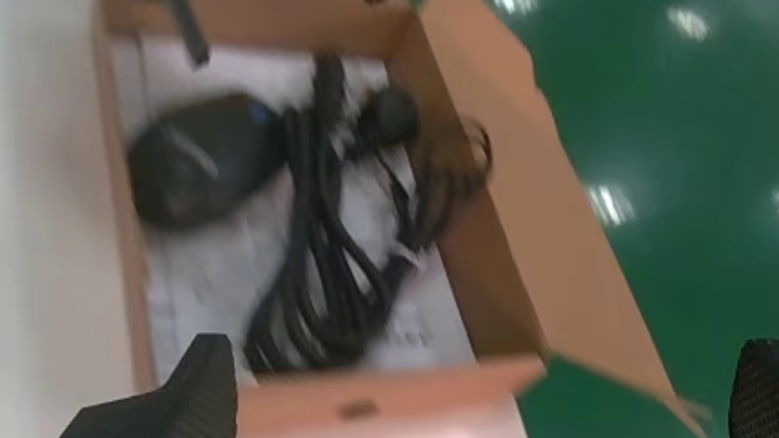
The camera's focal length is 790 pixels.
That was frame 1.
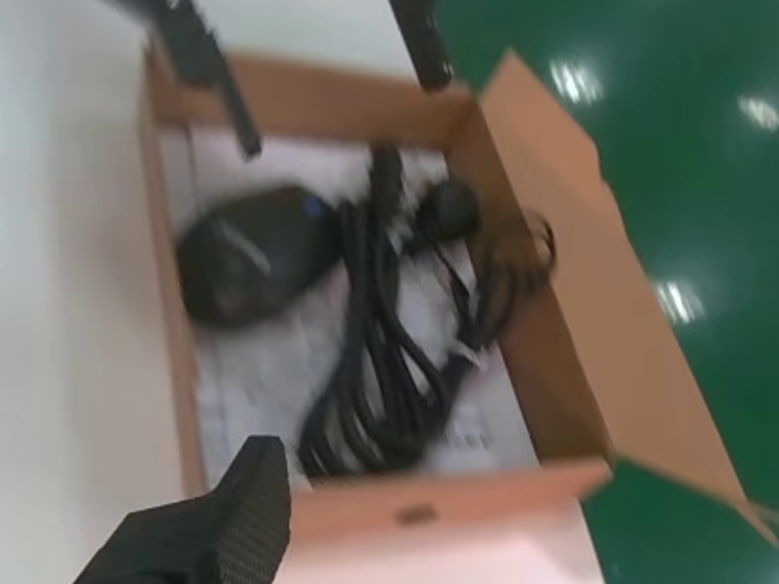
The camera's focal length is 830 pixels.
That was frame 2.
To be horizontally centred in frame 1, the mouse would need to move right.
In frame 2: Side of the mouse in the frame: left.
